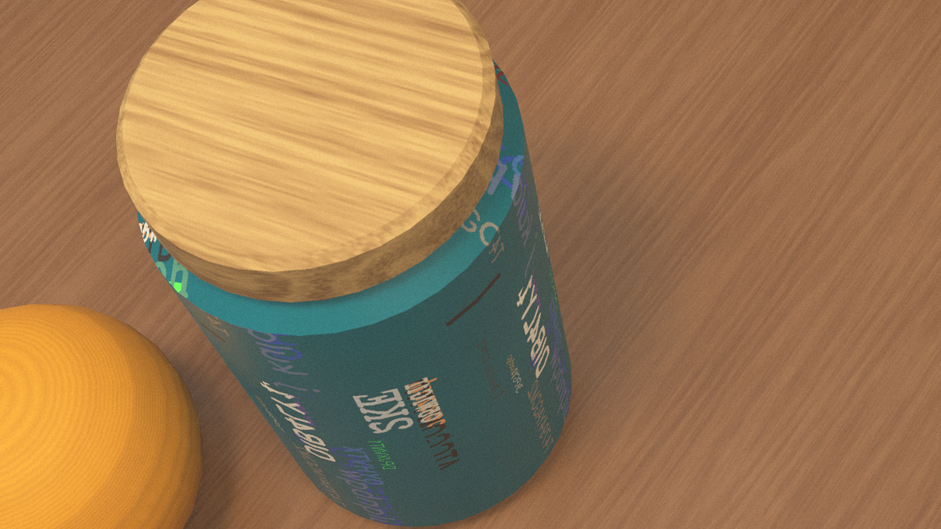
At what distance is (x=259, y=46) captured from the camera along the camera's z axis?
0.247 meters

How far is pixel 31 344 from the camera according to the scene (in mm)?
300

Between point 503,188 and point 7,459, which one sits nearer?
point 503,188

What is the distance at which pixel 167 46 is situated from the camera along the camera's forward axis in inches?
9.87

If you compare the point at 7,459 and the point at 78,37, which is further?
the point at 78,37

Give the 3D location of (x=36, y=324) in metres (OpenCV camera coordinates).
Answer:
(-0.100, 0.014, 0.306)

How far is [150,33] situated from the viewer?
0.432 m

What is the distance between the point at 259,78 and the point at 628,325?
0.146m

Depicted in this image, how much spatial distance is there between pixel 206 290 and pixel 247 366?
0.025 metres

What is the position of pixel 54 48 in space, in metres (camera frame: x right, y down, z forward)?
(-0.136, -0.071, 0.435)

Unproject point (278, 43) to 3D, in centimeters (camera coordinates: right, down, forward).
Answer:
(-3.6, -4.1, 24.7)

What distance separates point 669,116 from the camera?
0.385 meters

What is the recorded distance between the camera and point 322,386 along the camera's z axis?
10.15 inches

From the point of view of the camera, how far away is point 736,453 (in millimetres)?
332

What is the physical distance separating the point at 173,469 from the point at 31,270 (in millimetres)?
114

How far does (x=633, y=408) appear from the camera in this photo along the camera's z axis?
34.2 cm

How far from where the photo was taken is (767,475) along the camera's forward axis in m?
0.328

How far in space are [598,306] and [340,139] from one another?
5.55 inches

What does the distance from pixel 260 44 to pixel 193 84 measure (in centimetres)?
1.4

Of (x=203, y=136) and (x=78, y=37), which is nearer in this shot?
(x=203, y=136)

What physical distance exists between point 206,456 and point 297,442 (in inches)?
2.58

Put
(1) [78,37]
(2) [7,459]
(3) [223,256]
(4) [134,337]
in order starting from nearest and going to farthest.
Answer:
1. (3) [223,256]
2. (2) [7,459]
3. (4) [134,337]
4. (1) [78,37]

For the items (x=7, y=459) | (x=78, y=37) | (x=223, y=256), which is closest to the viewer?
(x=223, y=256)
